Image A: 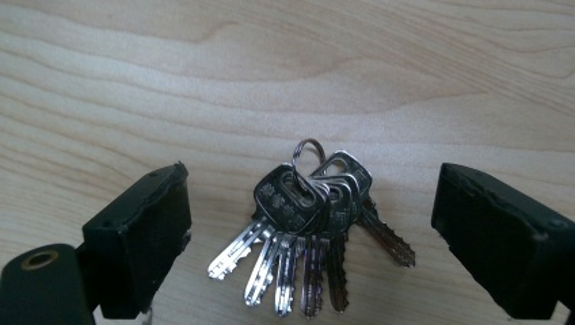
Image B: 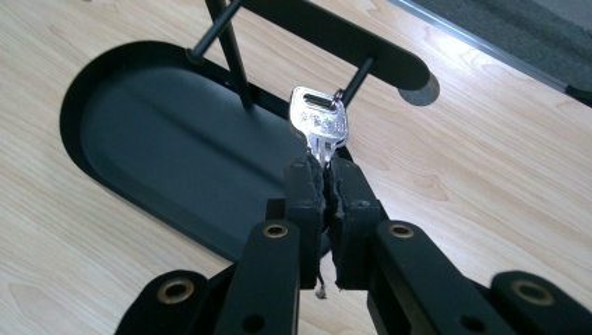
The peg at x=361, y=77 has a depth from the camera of 13.0 cm.
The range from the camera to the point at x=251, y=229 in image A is 11.1 cm.
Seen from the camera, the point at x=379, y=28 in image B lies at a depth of 35.6 cm.
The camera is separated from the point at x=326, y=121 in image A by 11.8 cm.
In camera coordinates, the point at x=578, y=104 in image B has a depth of 34.3 cm.
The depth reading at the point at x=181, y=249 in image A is 8.7 cm.
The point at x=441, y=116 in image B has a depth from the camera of 33.1 cm.
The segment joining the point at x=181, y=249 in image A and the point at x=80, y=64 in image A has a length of 8.8 cm.
